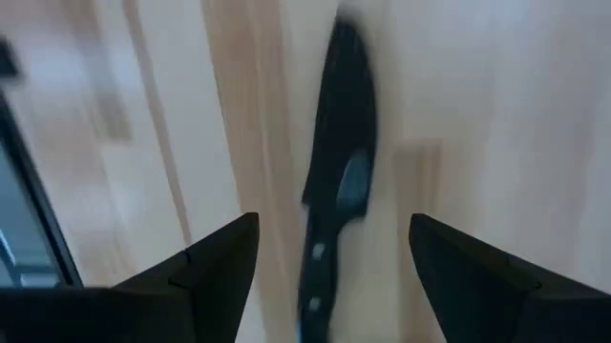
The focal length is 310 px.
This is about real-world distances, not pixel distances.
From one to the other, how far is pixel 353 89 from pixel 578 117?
0.324ft

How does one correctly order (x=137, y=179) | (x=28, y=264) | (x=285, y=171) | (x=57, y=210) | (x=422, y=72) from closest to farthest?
(x=422, y=72) → (x=285, y=171) → (x=137, y=179) → (x=57, y=210) → (x=28, y=264)

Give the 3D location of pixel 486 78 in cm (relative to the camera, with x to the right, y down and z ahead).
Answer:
(8.0, -4.2, 13.6)

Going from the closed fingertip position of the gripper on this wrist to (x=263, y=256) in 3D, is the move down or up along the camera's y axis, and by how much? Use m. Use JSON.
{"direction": "down", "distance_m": 0.033}

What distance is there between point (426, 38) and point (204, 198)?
0.473 ft

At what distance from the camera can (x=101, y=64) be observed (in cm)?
16.9

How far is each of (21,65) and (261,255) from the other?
0.179m

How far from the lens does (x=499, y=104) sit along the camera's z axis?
0.138 metres

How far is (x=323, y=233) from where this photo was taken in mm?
161

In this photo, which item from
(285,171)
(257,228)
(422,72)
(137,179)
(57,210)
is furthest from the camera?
(57,210)

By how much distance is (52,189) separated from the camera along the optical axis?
8.06 inches

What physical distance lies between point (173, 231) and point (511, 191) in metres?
0.192

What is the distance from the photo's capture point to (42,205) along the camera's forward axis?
21.1 cm

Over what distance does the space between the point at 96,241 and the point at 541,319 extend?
9.67 inches

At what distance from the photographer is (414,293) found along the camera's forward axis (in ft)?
0.584

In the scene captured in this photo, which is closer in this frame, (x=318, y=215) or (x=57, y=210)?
(x=318, y=215)

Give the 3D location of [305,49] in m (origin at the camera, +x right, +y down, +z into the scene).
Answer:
(0.000, -0.059, 0.146)

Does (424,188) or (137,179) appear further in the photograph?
(137,179)

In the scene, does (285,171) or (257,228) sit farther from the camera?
(285,171)

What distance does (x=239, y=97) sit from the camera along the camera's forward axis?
160mm

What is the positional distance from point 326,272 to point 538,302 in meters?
0.125

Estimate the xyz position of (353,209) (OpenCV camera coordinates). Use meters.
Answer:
(0.023, 0.018, 0.152)

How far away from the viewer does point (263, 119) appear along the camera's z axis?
162 mm

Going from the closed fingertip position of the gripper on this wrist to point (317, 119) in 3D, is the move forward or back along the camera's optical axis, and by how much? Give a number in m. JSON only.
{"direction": "forward", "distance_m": 0.042}

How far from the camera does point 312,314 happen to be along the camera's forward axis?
0.186 meters

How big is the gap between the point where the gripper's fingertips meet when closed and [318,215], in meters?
0.049

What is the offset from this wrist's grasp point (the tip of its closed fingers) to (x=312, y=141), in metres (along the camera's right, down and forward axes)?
(-0.007, -0.035, 0.051)
